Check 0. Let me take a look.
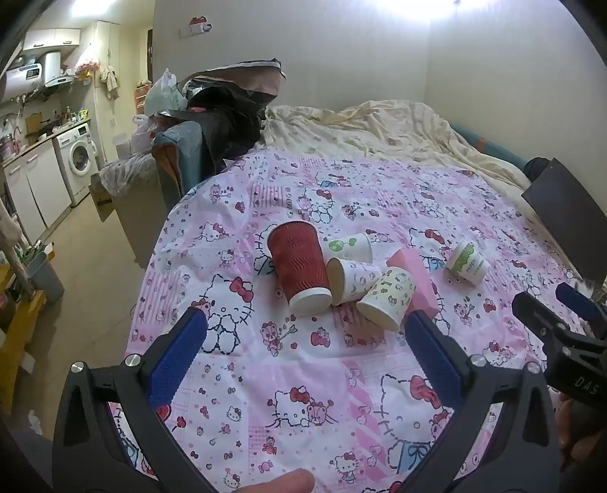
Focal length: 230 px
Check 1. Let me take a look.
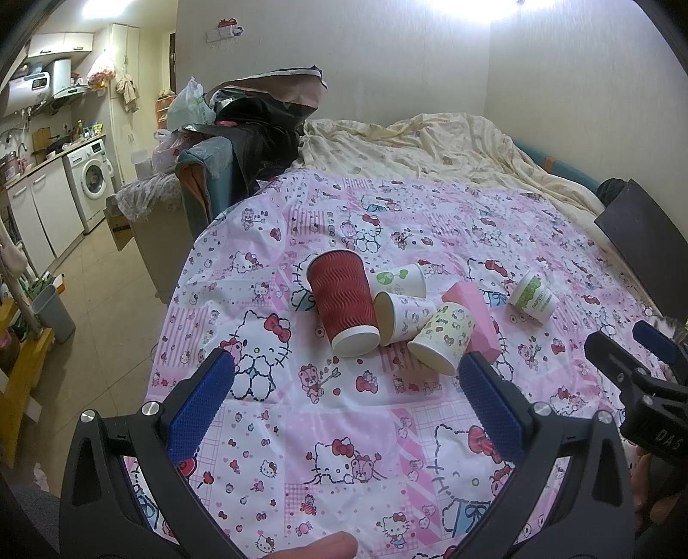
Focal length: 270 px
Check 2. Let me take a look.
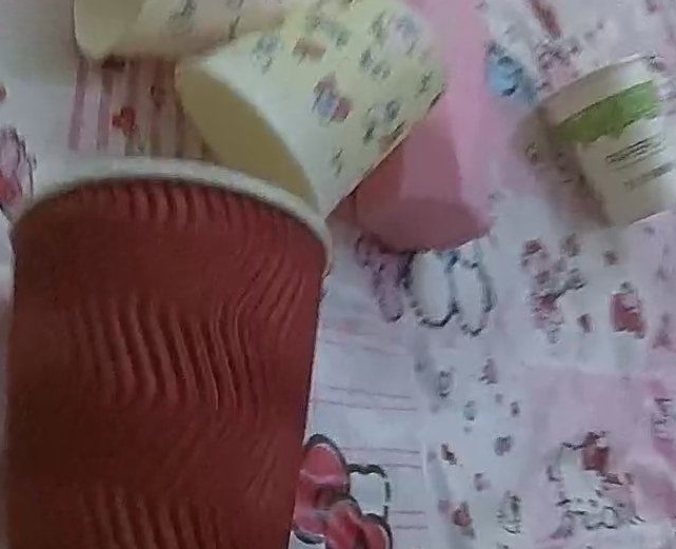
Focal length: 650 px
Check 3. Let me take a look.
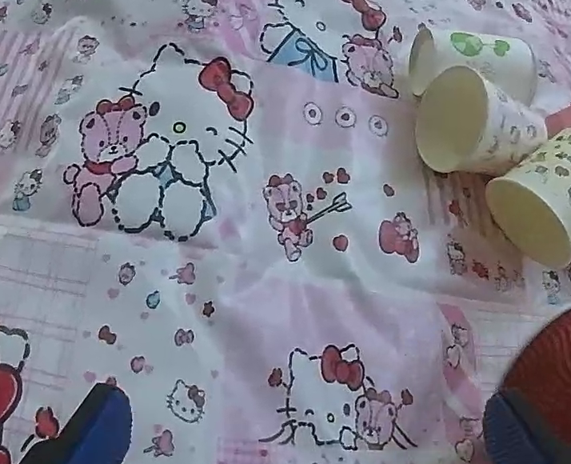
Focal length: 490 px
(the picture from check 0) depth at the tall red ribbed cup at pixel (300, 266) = 319 mm.
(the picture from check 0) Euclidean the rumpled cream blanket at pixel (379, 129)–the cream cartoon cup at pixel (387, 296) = 1266 mm.
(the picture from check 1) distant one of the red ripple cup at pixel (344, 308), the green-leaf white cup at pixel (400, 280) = The green-leaf white cup.
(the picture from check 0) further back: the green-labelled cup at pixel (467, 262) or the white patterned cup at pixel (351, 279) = The green-labelled cup.
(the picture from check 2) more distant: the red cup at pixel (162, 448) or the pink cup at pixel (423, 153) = The pink cup.
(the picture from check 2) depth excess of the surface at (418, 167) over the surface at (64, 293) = 113 mm.
